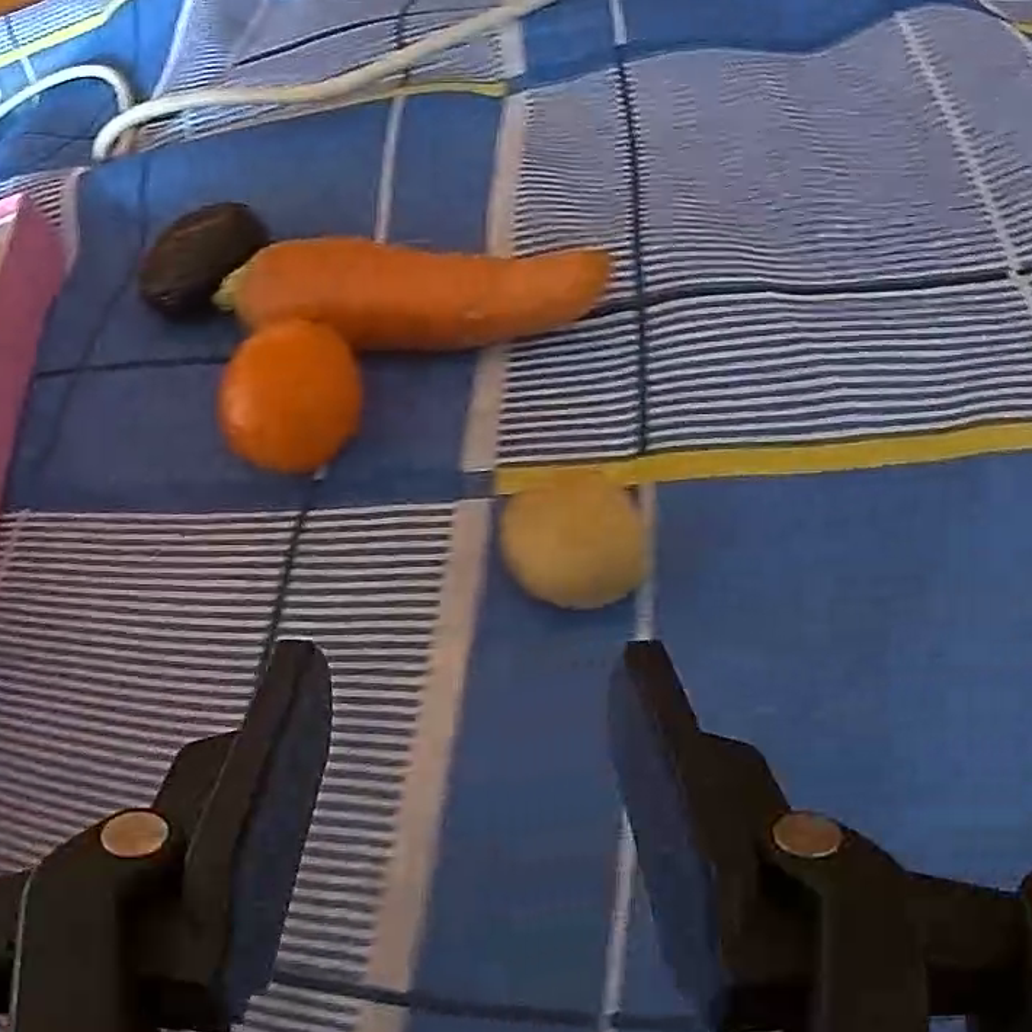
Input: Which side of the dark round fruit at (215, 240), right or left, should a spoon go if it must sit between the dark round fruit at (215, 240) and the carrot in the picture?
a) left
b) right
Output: b
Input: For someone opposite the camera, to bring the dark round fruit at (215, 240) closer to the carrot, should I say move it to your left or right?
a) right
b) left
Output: b
